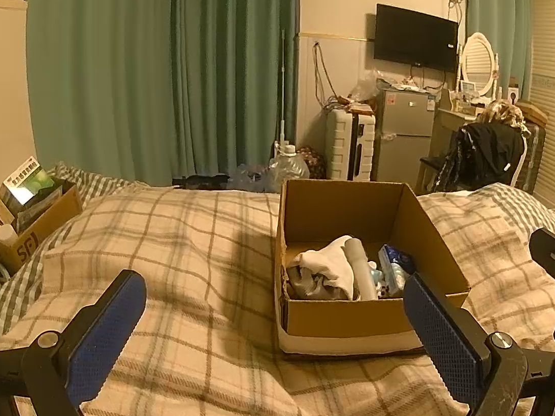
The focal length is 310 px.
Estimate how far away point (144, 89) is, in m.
1.636
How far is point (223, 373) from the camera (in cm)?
23.8
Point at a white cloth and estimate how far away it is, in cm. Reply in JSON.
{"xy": [326, 262], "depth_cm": 31.9}
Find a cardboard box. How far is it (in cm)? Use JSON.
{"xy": [13, 255], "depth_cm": 36.1}
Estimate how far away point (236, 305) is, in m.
0.350
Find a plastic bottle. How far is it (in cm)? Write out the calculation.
Position in the image: (287, 165)
Edge pixels: (268, 175), (302, 157)
Apparent span = √((302 - 268)² + (175 - 157)²) = 38 px
Actual span ≈ 23.4 cm
Depth = focal length × actual span / apparent span = 310 × 23.4 / 38 = 190.9 cm
